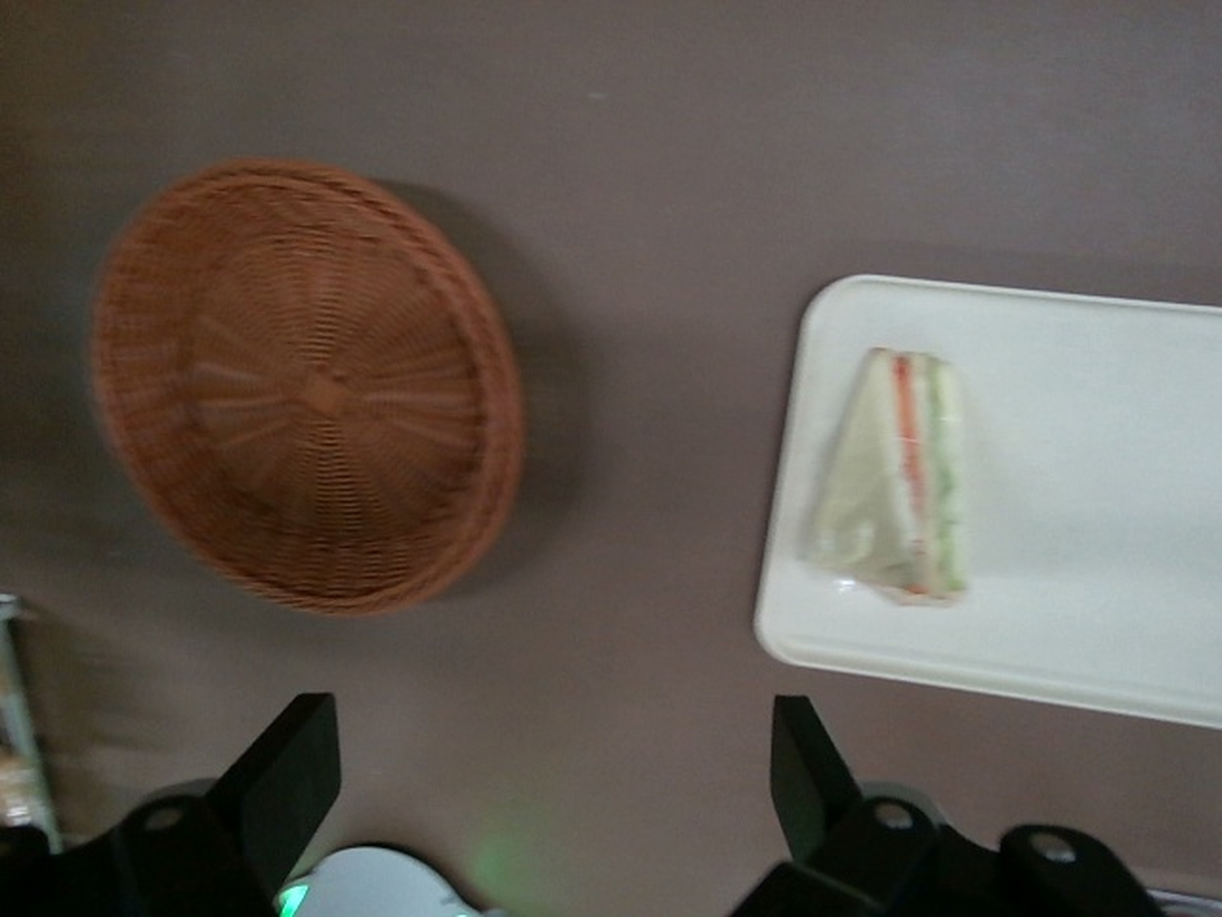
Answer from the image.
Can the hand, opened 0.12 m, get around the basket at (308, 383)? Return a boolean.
false

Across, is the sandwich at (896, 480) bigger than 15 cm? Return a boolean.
false

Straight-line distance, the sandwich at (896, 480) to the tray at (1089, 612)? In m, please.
about 0.16 m

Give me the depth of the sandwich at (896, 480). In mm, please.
about 469 mm

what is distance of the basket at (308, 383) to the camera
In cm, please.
about 51 cm

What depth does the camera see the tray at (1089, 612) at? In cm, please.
about 48 cm

